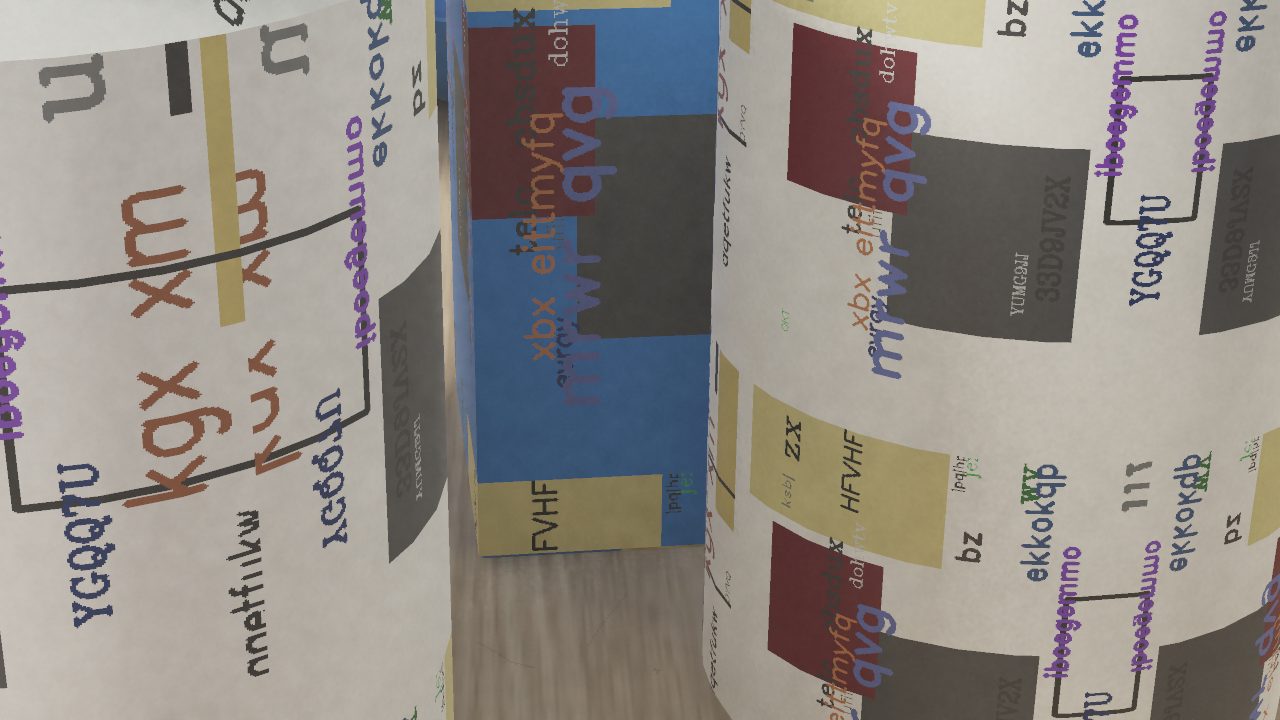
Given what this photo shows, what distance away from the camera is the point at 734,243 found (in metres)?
0.259

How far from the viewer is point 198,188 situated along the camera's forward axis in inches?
7.19

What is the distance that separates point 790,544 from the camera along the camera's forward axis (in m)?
0.261

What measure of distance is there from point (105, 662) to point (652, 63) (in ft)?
0.441

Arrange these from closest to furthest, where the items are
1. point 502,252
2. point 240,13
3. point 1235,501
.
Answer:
point 240,13 < point 1235,501 < point 502,252

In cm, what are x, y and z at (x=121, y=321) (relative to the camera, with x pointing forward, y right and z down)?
(18.4, -4.3, -0.3)

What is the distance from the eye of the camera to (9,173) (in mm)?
175

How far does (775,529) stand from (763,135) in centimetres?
4.8

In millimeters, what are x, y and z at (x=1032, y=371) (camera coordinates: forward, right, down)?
(238, 42, 1)

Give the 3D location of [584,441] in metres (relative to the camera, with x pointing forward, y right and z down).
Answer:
(0.324, -0.008, 0.012)

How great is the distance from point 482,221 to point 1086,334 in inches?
3.99

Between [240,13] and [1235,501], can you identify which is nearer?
[240,13]

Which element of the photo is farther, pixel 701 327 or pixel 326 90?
pixel 701 327

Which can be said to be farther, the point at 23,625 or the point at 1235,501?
the point at 1235,501

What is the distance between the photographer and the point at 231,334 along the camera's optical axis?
18.9 centimetres

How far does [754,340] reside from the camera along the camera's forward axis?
25.8 cm

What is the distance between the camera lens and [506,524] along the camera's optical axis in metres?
0.328

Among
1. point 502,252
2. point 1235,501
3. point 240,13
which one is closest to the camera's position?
point 240,13

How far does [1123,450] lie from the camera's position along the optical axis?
24.2cm

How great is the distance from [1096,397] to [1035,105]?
0.111 ft

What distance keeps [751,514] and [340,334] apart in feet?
0.267

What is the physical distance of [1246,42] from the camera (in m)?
0.225
